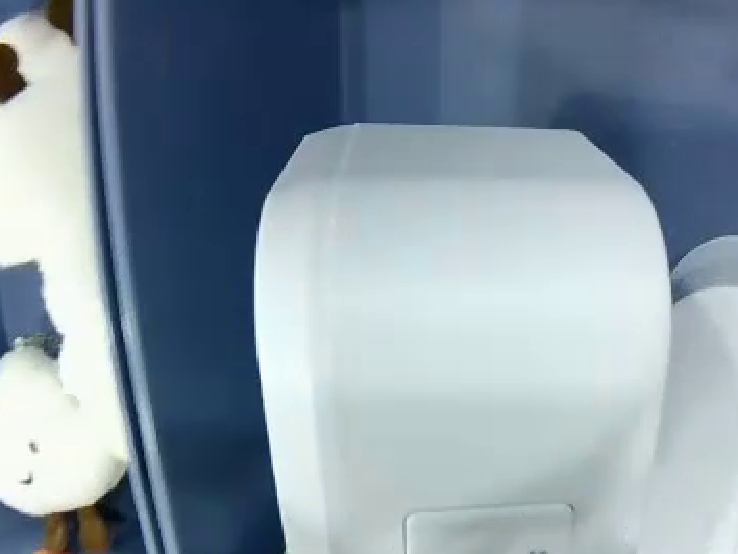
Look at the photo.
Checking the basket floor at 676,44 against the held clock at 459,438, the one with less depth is the held clock.
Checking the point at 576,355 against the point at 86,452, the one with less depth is the point at 576,355.
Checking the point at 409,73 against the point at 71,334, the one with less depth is the point at 409,73.
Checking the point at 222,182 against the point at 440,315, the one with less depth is the point at 440,315.
